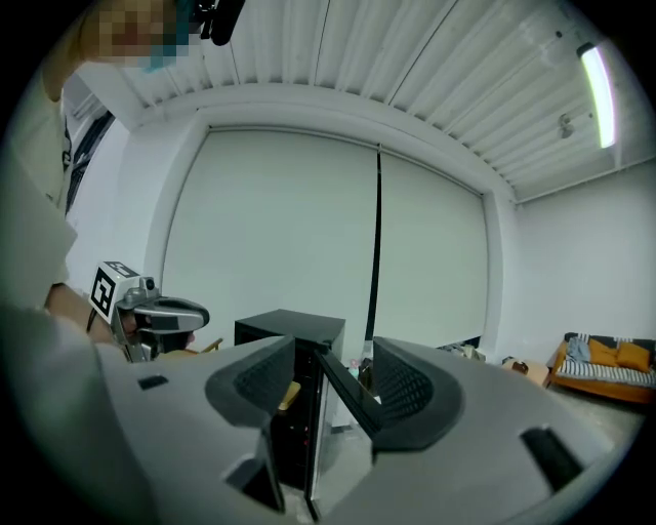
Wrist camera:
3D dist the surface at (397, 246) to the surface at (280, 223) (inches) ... 39.1
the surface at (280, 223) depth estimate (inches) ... 44.5
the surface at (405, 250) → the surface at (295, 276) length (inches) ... 38.1
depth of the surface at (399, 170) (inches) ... 54.7
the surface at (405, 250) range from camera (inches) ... 51.4
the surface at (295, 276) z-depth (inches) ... 44.2
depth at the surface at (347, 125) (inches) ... 45.9
